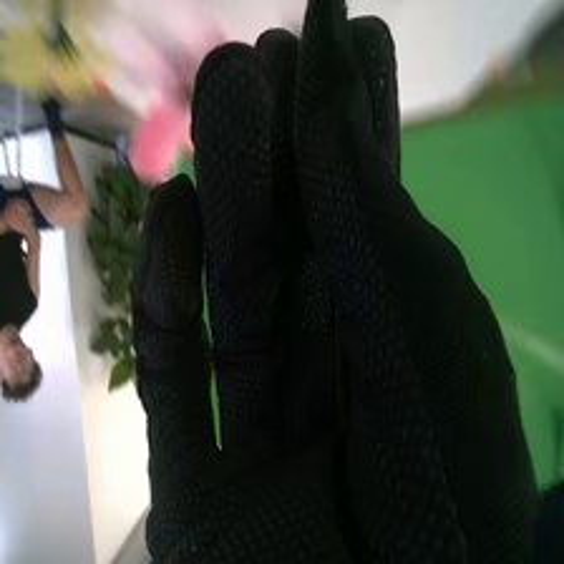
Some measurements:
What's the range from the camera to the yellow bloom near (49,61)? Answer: I'd say 0.115 meters.
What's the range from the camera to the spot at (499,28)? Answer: I'd say 0.205 meters.
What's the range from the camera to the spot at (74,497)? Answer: I'd say 2.484 meters.
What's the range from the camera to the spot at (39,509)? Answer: I'd say 2.479 meters.
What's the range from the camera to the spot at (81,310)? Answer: I'd say 2.556 meters.
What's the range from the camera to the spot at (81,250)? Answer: I'd say 2.591 meters.
